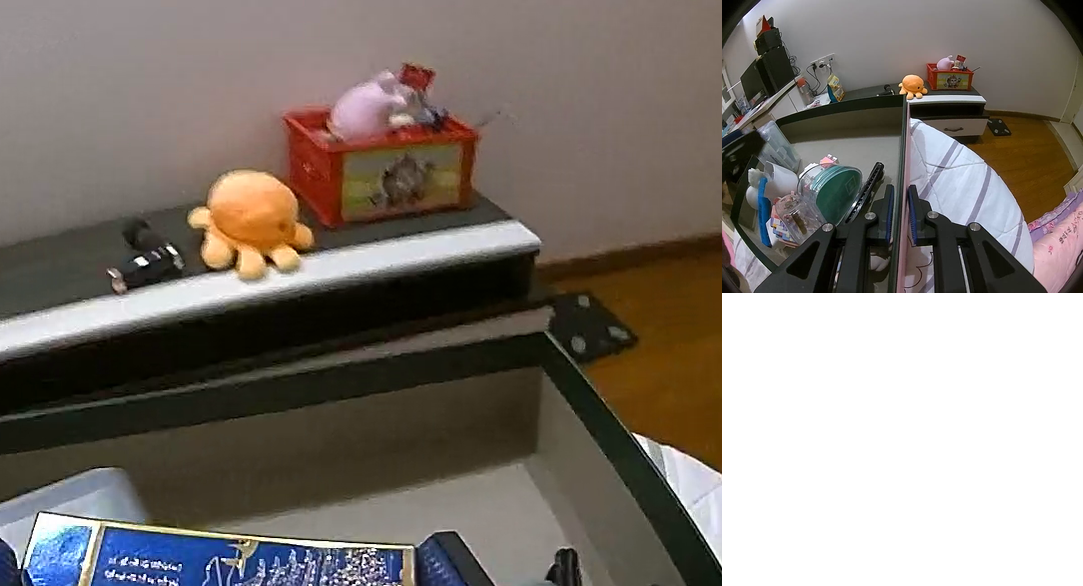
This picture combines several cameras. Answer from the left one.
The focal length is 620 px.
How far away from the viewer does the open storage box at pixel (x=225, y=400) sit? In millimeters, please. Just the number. 230
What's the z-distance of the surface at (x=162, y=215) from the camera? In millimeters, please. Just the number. 1141
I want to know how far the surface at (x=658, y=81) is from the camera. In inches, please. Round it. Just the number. 64
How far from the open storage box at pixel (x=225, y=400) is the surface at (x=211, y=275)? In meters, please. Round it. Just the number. 0.77
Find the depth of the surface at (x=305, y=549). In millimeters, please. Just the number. 107
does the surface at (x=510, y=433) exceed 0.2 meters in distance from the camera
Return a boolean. True
